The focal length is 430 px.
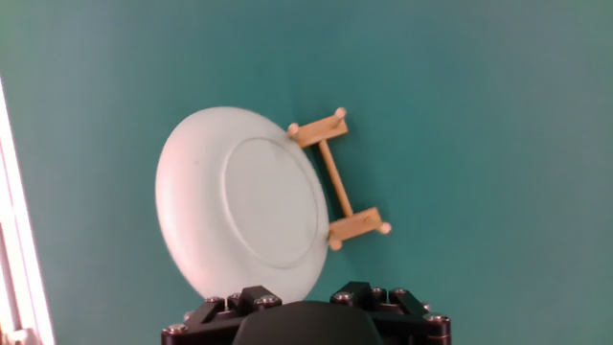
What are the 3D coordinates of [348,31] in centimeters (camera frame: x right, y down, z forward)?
(4.3, -16.9, 49.6)

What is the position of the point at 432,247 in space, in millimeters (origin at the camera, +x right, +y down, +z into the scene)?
(139, 79, 494)

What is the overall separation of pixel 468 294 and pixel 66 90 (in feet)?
1.671

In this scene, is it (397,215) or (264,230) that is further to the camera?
(397,215)

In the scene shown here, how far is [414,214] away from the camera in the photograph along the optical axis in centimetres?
49.4

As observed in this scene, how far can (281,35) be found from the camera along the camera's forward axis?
494 mm

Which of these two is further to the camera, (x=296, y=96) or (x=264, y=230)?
(x=296, y=96)

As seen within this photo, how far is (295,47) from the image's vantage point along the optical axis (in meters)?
0.494

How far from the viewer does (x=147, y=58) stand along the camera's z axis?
1.610 feet

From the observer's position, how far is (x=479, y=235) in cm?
49.4

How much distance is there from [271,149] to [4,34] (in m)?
0.351

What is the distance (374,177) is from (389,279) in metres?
0.117

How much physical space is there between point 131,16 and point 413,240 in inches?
16.05

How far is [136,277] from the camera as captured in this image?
48.5cm

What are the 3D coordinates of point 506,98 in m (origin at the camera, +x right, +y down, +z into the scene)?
(0.224, -0.092, 0.497)

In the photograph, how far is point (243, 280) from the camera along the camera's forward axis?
13.34 inches

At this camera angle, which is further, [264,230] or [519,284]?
[519,284]

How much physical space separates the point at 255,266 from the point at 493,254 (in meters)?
0.294

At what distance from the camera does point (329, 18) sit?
1.627 ft

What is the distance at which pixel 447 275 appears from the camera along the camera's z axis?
494mm

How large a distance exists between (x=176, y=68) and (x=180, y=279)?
0.779 feet
